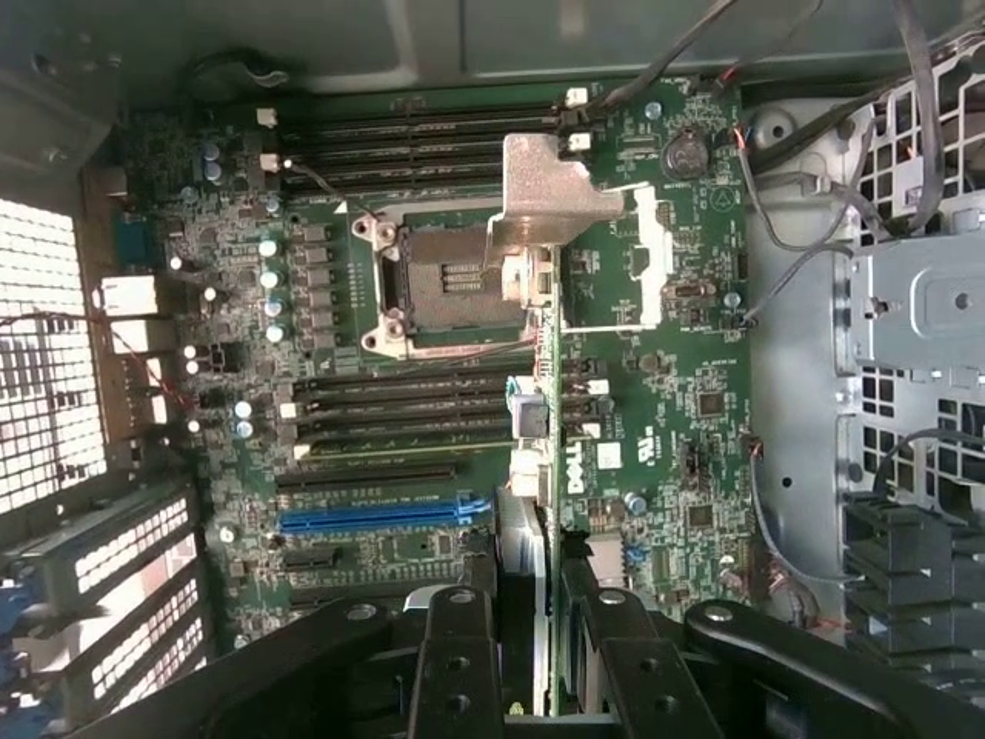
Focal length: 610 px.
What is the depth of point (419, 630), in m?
0.104
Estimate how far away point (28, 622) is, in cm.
19.8
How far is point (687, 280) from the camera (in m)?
0.303
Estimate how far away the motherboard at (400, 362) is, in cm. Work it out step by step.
Actual size ≈ 29.6 cm
Edges: (142, 380), (745, 339)
Apparent size = sqrt((745 - 142)^2 + (380 - 339)^2) = 604 px
Depth = focal length * actual size / apparent size = 610 * 29.6 / 604 = 29.9 cm
